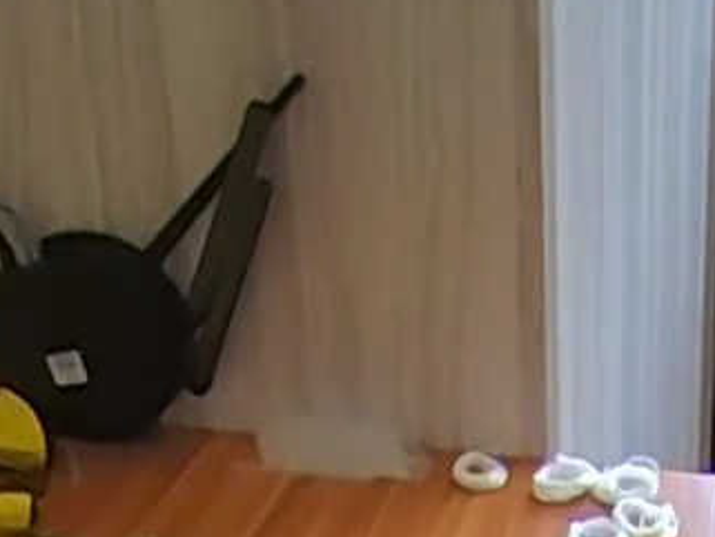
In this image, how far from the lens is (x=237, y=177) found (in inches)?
28.38

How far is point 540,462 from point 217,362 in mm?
180

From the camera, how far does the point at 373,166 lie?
0.720 meters

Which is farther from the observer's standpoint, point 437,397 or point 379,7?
point 437,397

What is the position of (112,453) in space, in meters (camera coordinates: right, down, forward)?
(-0.132, 0.100, 0.772)

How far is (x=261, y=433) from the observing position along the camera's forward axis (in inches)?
30.71

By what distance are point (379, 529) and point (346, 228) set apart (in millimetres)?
156

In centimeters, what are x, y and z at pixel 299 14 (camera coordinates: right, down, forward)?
(-2.8, -12.3, 70.1)

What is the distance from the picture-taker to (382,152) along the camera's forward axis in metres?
0.717

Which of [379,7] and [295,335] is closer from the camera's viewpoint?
[379,7]

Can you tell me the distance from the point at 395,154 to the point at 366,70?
0.045 m

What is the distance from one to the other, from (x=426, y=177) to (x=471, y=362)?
103 mm

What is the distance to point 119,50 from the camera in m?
0.739

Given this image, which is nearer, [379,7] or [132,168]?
[379,7]

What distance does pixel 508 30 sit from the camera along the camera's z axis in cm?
67.6

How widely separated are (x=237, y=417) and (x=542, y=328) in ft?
0.581

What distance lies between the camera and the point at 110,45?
29.10 inches

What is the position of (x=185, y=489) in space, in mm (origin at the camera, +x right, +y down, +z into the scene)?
(-87, 111, 718)

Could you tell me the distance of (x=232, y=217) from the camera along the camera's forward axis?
2.398ft

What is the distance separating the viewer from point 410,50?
69.1 centimetres

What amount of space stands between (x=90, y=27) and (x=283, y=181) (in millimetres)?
126
